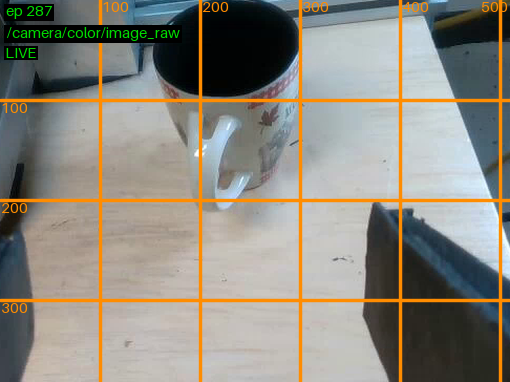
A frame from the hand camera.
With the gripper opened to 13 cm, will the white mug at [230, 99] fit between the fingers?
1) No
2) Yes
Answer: 2)
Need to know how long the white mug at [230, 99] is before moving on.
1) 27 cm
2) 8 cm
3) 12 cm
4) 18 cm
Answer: 3)
